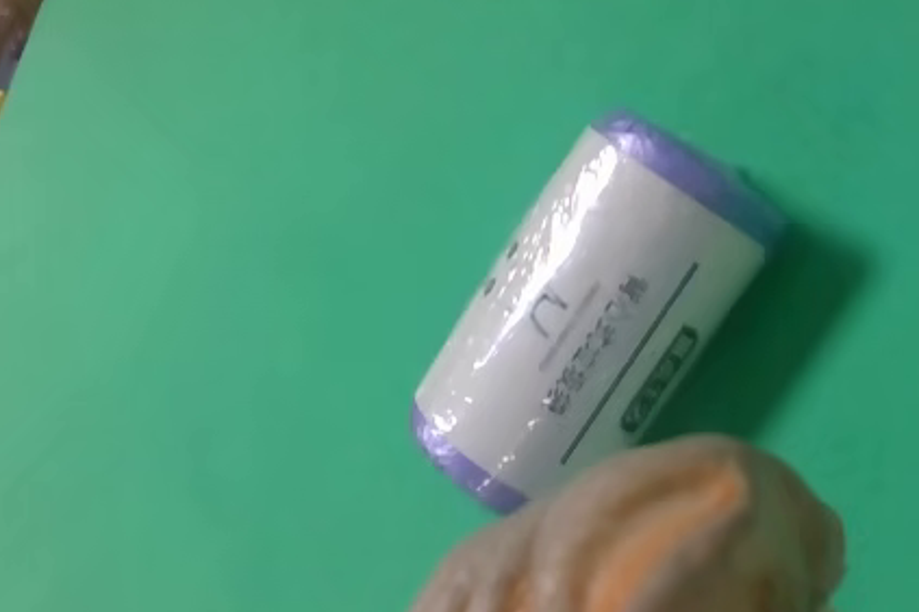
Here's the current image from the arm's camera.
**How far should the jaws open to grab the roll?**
62 millimetres.

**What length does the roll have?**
113 millimetres.

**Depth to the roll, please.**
360 millimetres.

